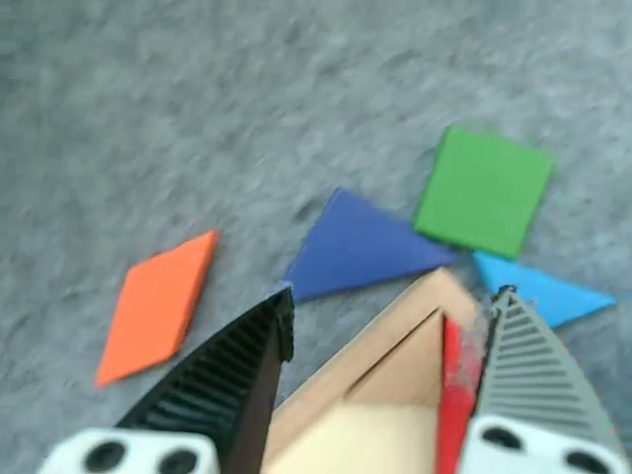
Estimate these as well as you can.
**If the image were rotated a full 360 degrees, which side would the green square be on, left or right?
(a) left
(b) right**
b

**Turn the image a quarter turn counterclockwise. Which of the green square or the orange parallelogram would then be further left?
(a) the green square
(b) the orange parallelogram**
a

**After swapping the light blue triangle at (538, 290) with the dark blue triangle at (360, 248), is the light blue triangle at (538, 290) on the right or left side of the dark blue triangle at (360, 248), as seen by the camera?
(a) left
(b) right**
a

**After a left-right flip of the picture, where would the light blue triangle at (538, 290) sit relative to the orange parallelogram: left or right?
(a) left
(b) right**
a

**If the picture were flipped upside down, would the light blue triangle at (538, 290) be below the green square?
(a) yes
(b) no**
b

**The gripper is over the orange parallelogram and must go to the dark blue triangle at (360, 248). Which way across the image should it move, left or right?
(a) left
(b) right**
b

